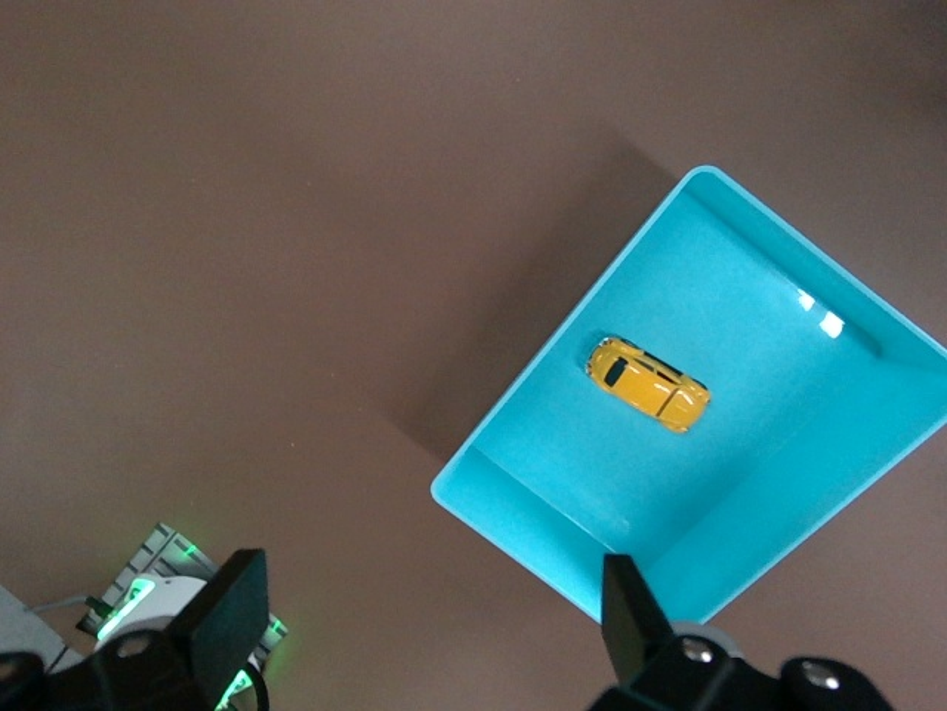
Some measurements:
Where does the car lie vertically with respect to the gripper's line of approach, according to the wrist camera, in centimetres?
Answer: 0.3cm up
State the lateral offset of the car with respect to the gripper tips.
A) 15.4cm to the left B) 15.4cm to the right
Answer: B
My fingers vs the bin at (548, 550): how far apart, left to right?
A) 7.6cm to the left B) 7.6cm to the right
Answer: B
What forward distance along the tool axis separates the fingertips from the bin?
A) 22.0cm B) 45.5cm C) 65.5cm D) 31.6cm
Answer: D
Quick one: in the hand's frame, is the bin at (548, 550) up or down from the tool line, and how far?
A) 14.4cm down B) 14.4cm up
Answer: A
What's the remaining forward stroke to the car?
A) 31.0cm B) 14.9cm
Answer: A
